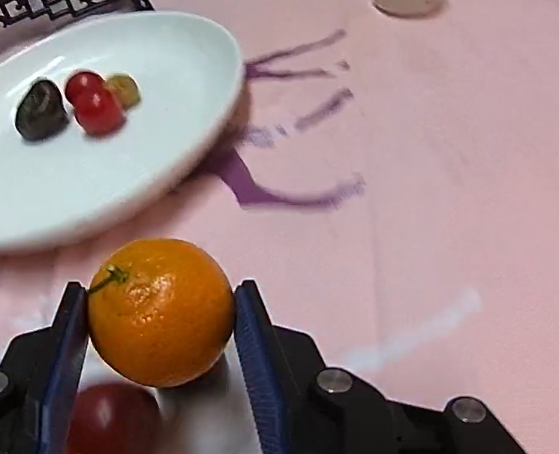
What distance is the point at (434,61) from the camera at?
=> 303mm
What distance is the point at (175,410) from the camera at?
=> 177mm
What distance is the point at (1,124) from the camera at?
=> 322mm
What distance is the point at (361,233) from the camera at?
=> 221mm
What distance is the point at (211,223) from the camera at?
=> 239mm
What distance is the point at (85,185) from the camera at?
=> 262mm
What distance separates the point at (105,145) from the camera?
=> 286mm
